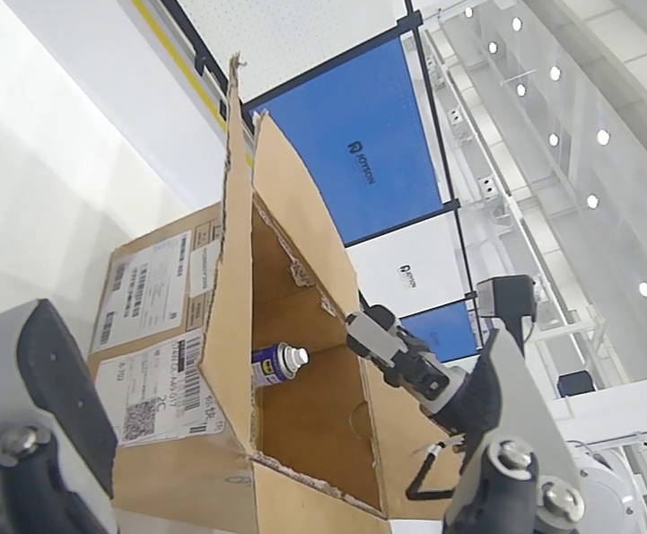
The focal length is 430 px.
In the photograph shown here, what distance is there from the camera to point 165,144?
1.831 meters

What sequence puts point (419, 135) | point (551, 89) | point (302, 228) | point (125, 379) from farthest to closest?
1. point (551, 89)
2. point (419, 135)
3. point (302, 228)
4. point (125, 379)

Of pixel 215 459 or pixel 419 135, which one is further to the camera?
pixel 419 135

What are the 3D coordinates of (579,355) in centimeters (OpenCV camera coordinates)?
(379.3, 133.2, 660.3)

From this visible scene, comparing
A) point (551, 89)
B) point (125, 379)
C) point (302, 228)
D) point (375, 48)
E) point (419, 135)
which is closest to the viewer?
point (125, 379)

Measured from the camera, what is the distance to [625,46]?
6.184 meters

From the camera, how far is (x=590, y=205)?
7.213 metres

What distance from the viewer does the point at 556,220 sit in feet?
24.183

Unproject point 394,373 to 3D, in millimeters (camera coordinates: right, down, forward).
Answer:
(61, 92, 372)

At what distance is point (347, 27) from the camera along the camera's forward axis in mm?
2309

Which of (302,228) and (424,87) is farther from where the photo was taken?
(424,87)

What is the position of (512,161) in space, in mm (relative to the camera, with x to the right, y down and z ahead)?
(3199, -1783, 7826)

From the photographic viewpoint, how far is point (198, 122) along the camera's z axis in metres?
2.200

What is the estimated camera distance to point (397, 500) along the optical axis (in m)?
0.484

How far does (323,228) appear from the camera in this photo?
0.545m

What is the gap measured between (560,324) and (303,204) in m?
7.171

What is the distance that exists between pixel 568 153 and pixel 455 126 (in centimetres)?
193.3

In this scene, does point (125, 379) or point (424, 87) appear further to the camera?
point (424, 87)

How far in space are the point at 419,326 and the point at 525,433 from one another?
490.7 centimetres

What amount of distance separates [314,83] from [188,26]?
73.5 cm

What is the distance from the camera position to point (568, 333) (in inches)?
256.67

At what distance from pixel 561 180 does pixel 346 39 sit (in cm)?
644.1

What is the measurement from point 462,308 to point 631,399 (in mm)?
3143
